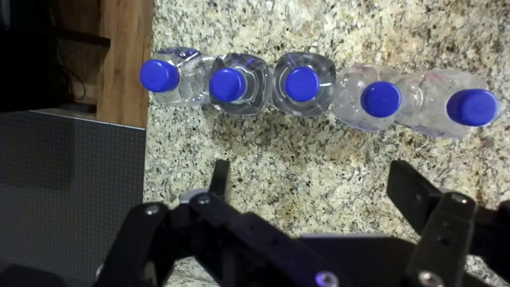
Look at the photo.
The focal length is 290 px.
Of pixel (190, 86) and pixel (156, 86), pixel (190, 86) is lower.
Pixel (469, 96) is 7 in above the countertop.
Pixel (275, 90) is 5 in above the countertop.
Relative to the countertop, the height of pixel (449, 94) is 7 in.
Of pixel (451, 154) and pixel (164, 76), pixel (451, 154) is lower.
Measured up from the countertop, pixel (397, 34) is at 0 in.
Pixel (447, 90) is 6 in above the countertop.
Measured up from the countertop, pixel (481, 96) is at 7 in.
